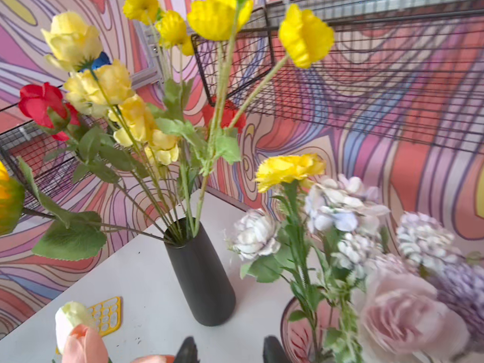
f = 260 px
Input: In camera depth, does carrying the pastel bouquet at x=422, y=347 to the frilly yellow flower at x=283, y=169 take it farther from the lens or closer to the lens?
Output: farther
Input: which way sideways does the frilly yellow flower need to go in the picture to line up with the gripper?
Output: left
Input: Would the gripper be moving toward the pastel bouquet if it traveled left?
Output: No.
Input: In the image, to move the frilly yellow flower to the pastel bouquet, is the direction down or up?
Output: down
